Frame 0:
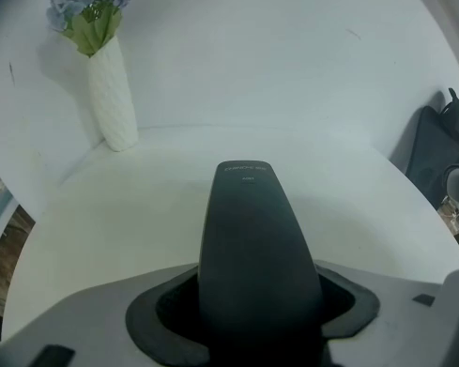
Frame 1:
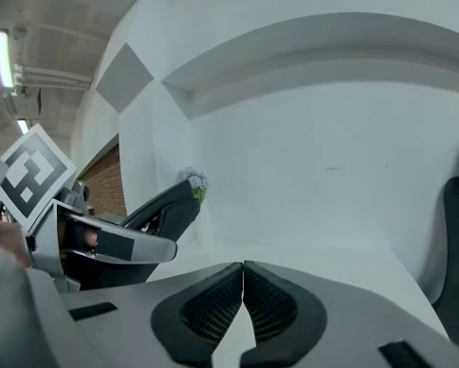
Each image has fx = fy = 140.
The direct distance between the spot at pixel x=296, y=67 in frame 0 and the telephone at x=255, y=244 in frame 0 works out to 350 millimeters.
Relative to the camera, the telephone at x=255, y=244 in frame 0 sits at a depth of 89 millimeters.
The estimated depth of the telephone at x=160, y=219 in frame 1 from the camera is 154 millimeters.
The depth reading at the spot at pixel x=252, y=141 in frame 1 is 525 millimeters.
